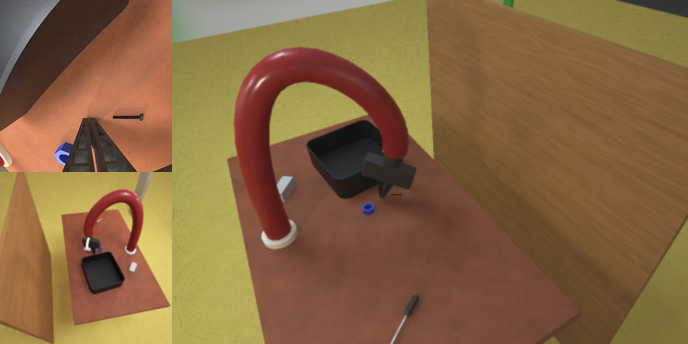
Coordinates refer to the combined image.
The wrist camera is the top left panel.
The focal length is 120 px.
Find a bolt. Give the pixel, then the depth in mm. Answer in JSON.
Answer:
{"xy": [130, 117], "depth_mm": 110}

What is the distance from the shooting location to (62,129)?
14.2 centimetres

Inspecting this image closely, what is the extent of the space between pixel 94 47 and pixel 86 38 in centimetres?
2.3

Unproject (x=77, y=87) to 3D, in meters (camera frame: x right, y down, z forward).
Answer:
(-0.008, 0.001, 0.121)

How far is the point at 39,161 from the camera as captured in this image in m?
0.18

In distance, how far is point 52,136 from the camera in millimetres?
150

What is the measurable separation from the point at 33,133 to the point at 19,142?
6.1 centimetres

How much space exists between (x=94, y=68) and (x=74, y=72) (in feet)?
0.07

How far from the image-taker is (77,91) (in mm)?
122

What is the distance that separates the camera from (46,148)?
6.39 inches

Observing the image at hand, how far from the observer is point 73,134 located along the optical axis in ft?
0.46

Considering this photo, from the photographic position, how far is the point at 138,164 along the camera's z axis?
0.424ft

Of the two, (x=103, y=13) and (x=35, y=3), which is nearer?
(x=103, y=13)

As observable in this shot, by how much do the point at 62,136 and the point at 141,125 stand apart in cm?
10.0

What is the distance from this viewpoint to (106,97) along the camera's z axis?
11.6 centimetres

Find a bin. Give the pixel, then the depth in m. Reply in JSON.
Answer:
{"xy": [29, 59], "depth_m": 0.046}

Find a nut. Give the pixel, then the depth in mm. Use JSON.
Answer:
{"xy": [63, 150], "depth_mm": 130}

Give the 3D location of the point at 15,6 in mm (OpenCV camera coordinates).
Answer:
(-89, -106, 109)

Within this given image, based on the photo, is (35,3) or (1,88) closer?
(1,88)
